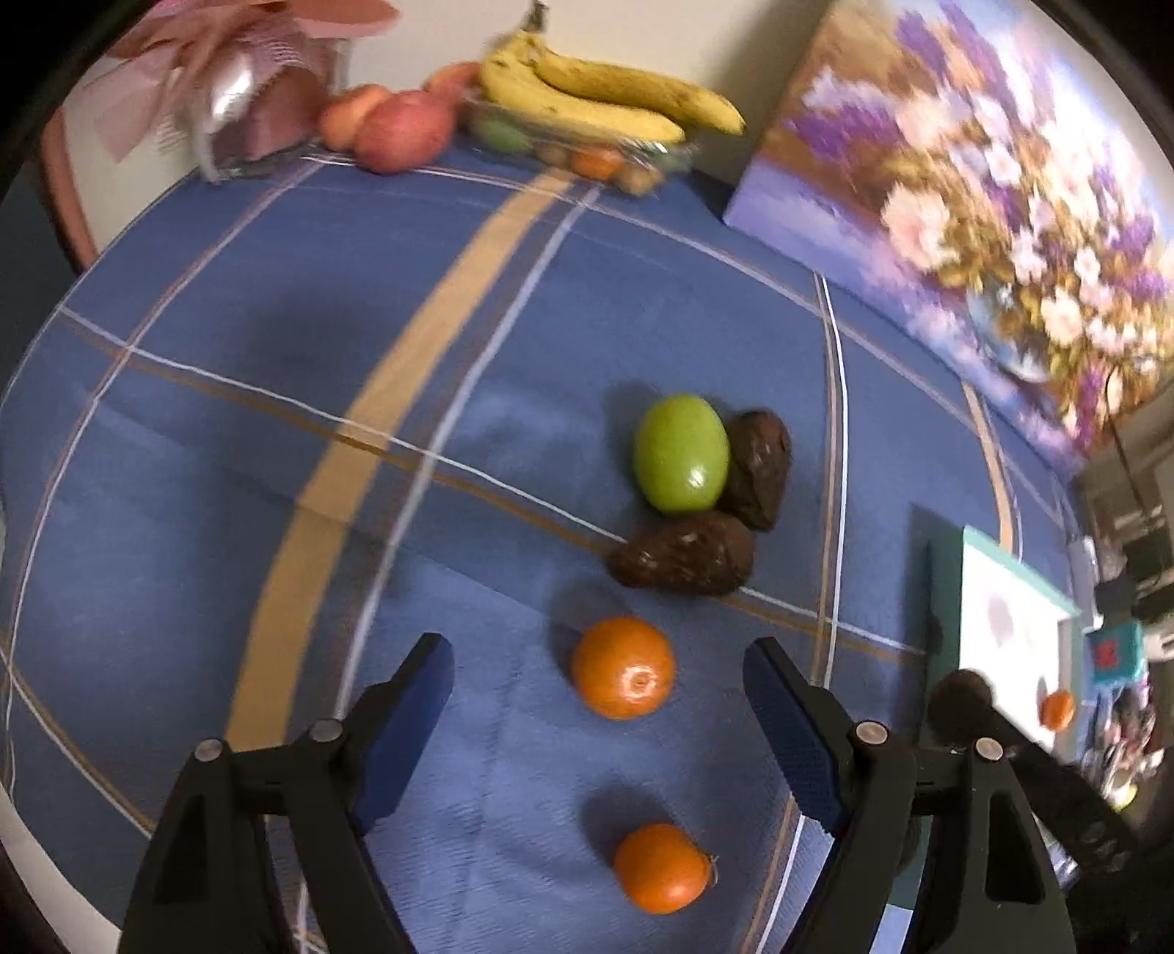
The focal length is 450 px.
**Question:** Across, is the orange @ column 622, row 666 bigger than 82 mm?
A. Yes B. No
**Answer:** B

**Question:** Compare the depth of the orange @ column 622, row 666 and the green fruit @ column 683, row 453. Which is farther?
A. the orange B. the green fruit
**Answer:** B

